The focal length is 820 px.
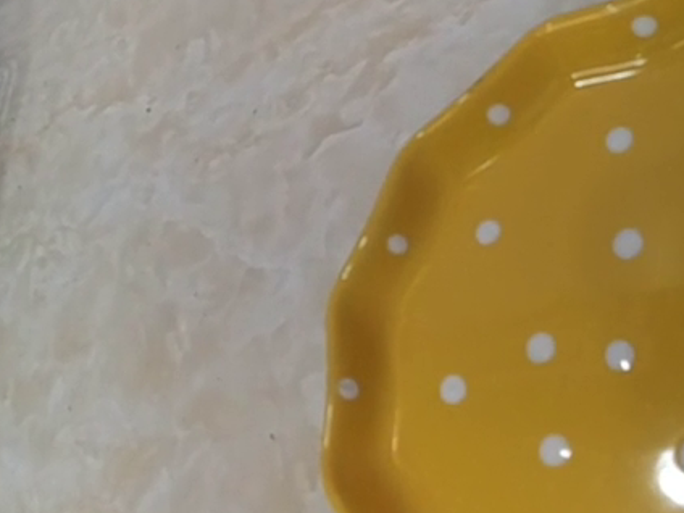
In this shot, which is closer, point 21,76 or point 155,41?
point 155,41

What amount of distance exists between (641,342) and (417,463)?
6.8 centimetres

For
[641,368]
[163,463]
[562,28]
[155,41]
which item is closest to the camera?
[641,368]

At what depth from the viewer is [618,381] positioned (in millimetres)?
194

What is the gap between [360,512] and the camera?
0.213 metres

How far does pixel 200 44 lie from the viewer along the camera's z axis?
1.253ft

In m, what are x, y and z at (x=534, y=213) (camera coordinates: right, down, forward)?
(0.053, -0.012, 0.222)

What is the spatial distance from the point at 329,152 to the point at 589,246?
137mm

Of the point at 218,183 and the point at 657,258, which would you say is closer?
the point at 657,258

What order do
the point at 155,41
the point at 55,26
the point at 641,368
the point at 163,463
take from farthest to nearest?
1. the point at 55,26
2. the point at 155,41
3. the point at 163,463
4. the point at 641,368

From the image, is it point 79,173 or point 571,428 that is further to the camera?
point 79,173

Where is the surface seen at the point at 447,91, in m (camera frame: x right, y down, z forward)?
(0.039, -0.061, 0.299)

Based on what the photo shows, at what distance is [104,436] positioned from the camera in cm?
34.9

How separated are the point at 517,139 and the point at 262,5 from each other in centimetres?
17.9

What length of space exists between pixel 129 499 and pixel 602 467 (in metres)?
0.214

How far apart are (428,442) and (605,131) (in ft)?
0.318

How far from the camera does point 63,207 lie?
40.8 centimetres

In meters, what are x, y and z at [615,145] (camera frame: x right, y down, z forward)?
(0.073, -0.029, 0.213)

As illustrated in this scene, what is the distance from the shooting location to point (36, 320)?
39.6cm

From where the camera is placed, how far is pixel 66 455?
0.359 m

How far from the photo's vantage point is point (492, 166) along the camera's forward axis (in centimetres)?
23.4

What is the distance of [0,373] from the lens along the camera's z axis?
402mm

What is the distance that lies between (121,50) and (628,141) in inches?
11.48
